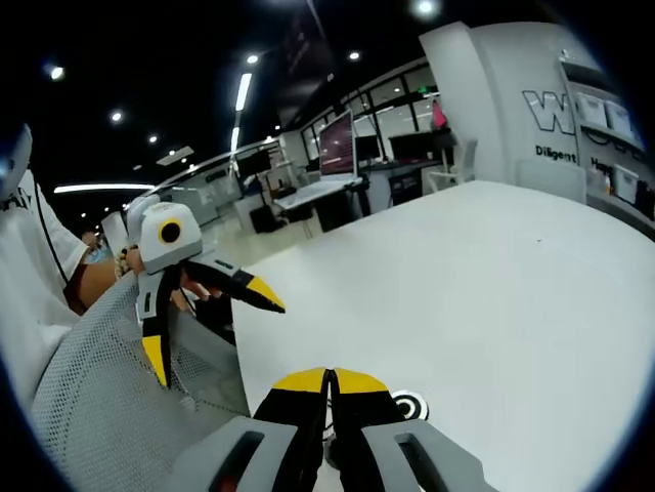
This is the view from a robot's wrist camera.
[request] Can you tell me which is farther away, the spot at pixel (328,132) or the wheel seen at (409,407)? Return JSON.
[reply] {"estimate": "spot at pixel (328,132)"}
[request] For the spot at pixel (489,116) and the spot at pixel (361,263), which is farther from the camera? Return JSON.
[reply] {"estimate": "spot at pixel (489,116)"}
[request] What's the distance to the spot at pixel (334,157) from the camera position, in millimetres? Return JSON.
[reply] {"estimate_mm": 711}
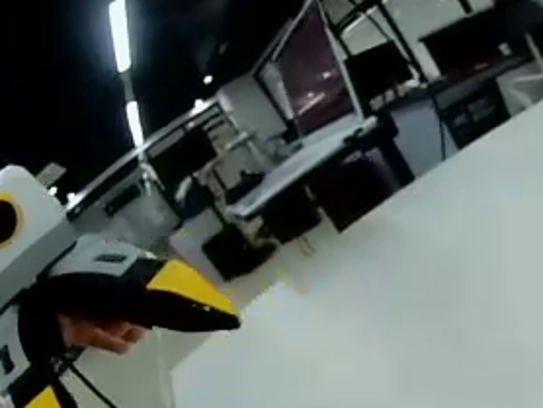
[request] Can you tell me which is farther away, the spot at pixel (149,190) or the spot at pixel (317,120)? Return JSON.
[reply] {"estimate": "spot at pixel (149,190)"}
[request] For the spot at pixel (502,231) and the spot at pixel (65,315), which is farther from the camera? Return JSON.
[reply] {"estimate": "spot at pixel (502,231)"}
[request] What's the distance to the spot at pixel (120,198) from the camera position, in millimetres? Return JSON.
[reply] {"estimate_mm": 4143}
